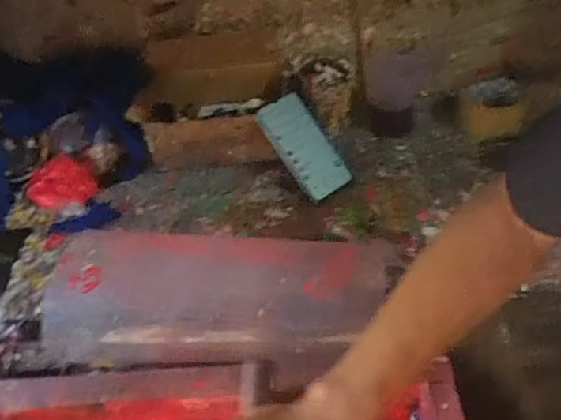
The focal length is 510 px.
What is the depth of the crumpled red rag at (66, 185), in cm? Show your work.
Endpoints: (25, 189), (98, 189)
True size ≈ 10.7 cm
Apparent size = 98 − 25 = 73 px
Depth = focal length × true size ÷ apparent size = 510 × 10.7 ÷ 73 = 74.8 cm
